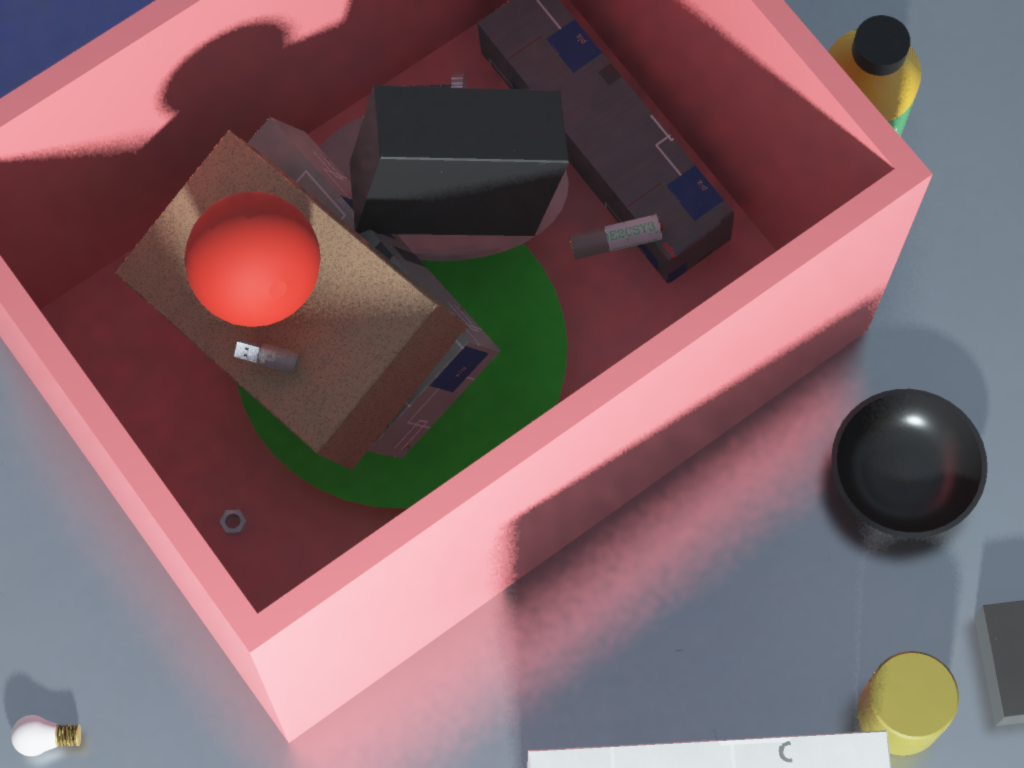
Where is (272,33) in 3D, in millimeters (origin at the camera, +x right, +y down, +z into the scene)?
(-127, -185, 1301)

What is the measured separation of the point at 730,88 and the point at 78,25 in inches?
27.67

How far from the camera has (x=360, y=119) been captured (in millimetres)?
1418

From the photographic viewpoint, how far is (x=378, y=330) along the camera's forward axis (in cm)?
122.0

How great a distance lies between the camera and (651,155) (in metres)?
1.385

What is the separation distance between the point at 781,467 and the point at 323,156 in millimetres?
307

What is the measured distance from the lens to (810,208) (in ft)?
4.348

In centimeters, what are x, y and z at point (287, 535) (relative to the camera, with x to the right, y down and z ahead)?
(-12.4, 8.3, 135.7)

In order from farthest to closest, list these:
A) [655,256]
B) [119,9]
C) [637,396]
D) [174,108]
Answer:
1. [119,9]
2. [655,256]
3. [174,108]
4. [637,396]

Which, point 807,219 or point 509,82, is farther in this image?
point 509,82

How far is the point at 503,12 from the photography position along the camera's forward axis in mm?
1415

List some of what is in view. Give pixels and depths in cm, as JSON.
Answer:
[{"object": "battery", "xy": [616, 237], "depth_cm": 135.9}, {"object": "nut", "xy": [229, 515], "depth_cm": 135.5}]

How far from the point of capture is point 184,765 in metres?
1.319

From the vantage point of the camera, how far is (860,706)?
4.322 feet

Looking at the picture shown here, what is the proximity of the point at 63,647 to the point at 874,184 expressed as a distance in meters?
0.505

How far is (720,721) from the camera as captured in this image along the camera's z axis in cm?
132.8

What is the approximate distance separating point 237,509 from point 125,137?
0.217m

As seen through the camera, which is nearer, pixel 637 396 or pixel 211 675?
pixel 637 396
